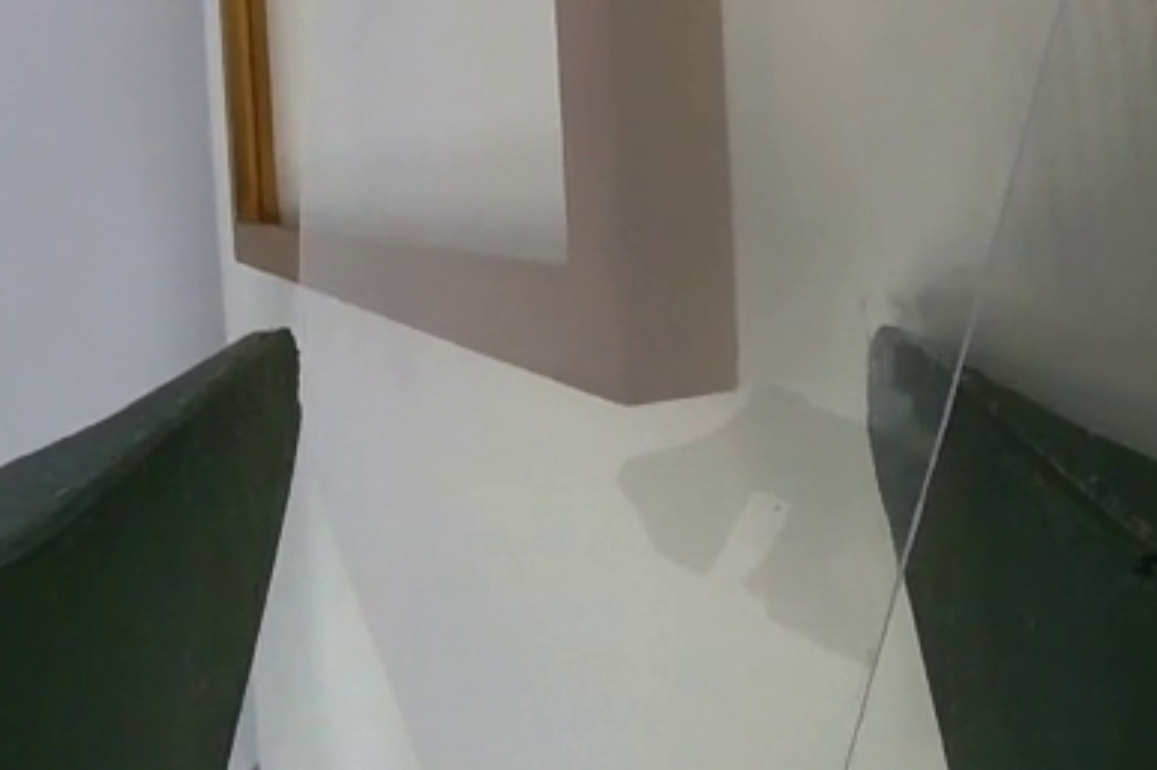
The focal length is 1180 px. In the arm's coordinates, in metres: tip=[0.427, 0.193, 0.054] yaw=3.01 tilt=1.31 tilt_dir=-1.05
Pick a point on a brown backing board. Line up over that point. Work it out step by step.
Brown backing board: pixel (633, 58)
Going straight down, the gripper lands at: (816, 340)
Gap right in the picture ≈ -0.036 m
Gap up in the picture ≈ 0.043 m
Picture right, in the arm's axes = (cos(yaw), sin(yaw)) = (cos(3.01), sin(3.01)) = (-0.991, 0.131)
Picture up, in the arm's axes = (-sin(yaw), cos(yaw)) = (-0.131, -0.991)
Move = gap right × picture right + gap up × picture up = -0.036 × (-0.991, 0.131) + 0.043 × (-0.131, -0.991) = (0.030, -0.047) m
Target = tip + move = (0.427, 0.193) + (0.030, -0.047) = (0.457, 0.146) m
Length of the move = √(0.030² + (-0.047)²) = 0.056 m
Lined up already (within 0.02 m)? 0.056 ≥ 0.02, so no
